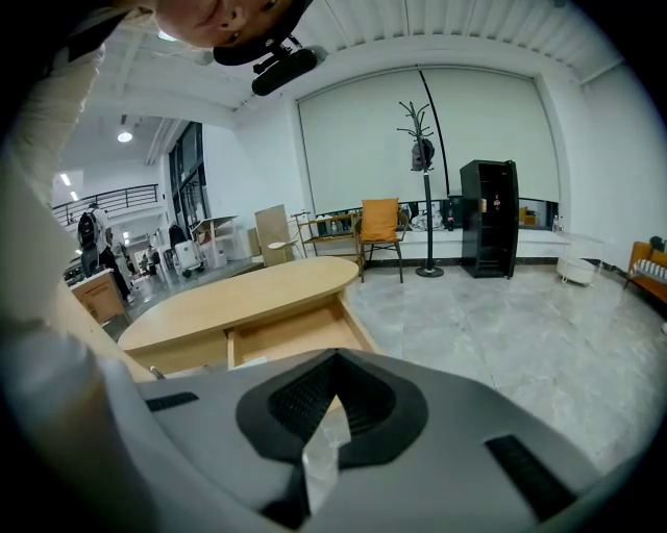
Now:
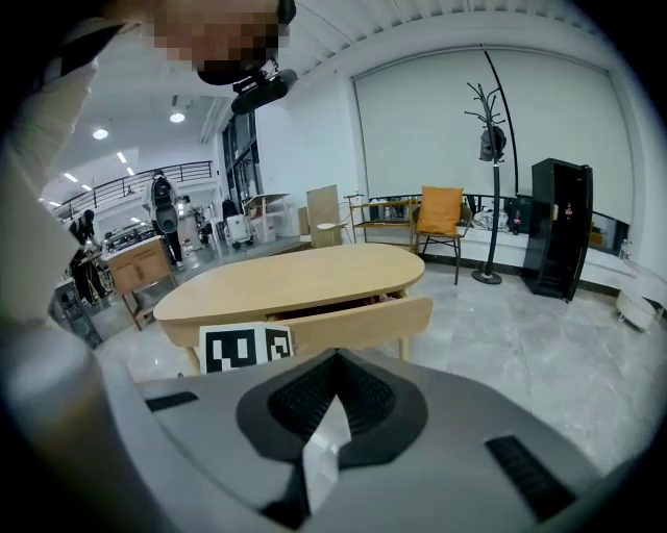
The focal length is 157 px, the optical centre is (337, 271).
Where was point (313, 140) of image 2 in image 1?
[259, 161]
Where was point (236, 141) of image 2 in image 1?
[182, 162]
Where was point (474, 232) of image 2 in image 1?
[412, 235]
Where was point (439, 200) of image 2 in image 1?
[378, 210]
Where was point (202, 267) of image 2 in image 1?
[154, 299]
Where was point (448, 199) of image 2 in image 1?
[386, 208]
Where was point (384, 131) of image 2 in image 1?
[325, 152]
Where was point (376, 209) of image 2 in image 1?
[323, 225]
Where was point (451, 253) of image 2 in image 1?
[395, 256]
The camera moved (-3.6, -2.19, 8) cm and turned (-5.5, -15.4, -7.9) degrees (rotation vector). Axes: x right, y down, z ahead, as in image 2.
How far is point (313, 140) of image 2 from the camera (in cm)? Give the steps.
Match in image 1: (259, 161)
Lens distortion: too large to triangulate
Depth: about 191.2 cm
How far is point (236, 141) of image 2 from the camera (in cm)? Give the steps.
Match in image 1: (182, 162)
Lens distortion: too large to triangulate
Depth: about 370.8 cm
